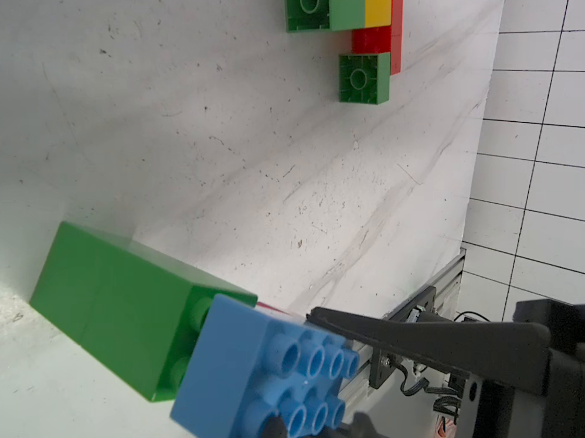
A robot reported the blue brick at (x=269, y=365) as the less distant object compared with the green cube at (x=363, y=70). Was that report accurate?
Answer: yes
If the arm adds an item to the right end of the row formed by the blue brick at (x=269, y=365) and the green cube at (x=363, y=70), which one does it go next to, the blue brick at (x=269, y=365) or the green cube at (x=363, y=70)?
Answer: the green cube
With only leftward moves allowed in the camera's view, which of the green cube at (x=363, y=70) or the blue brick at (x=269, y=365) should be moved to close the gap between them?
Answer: the green cube
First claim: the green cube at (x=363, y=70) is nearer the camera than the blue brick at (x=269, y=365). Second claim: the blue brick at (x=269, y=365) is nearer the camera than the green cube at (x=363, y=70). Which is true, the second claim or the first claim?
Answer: the second claim
